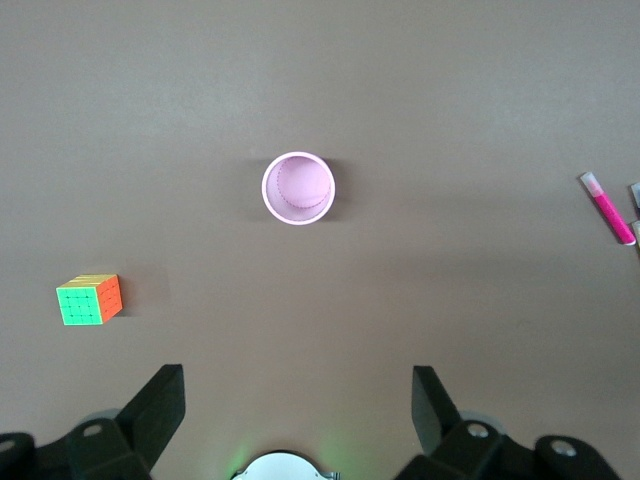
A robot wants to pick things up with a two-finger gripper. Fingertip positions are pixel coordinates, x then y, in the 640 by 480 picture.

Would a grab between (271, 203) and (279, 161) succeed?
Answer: No

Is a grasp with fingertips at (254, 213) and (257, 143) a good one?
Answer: No

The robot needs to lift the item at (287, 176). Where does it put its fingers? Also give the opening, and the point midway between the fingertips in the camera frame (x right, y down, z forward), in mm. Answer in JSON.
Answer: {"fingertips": [[270, 216], [281, 147]], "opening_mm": 90, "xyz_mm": [-61, -79, 502]}

